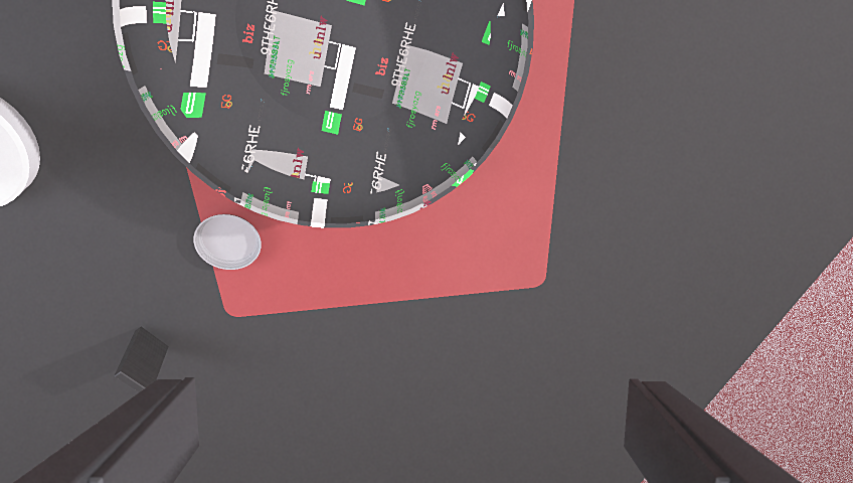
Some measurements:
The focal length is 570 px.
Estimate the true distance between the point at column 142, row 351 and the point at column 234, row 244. 12.7 cm
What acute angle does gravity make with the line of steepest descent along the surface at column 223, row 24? 62°
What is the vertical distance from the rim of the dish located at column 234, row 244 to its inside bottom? 0.7 cm
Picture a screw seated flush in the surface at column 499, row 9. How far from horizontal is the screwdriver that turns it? 42°
